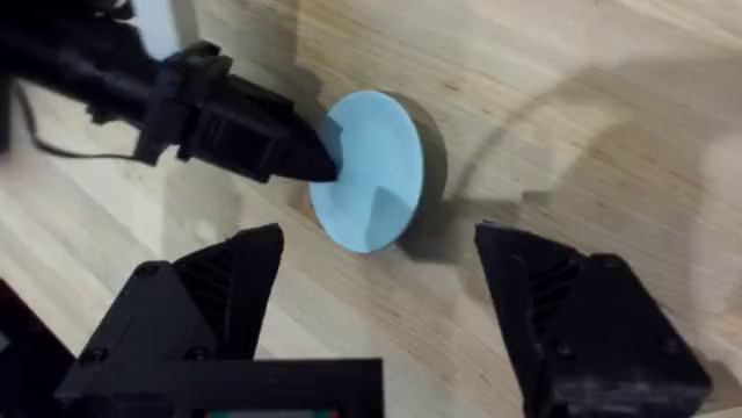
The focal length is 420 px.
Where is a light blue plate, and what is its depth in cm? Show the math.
Position in the image: (364, 204)
Edge pixels: (355, 251), (382, 93)
Size in the image = √((382 − 355)² + (251 − 93)²) = 160 px
Real size ≈ 11.5 cm
Distance from the camera = focal length × real size / size in the image = 420 × 11.5 / 160 = 30.2 cm
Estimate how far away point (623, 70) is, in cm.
24.5
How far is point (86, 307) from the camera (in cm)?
52.3
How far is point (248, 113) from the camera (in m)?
0.26
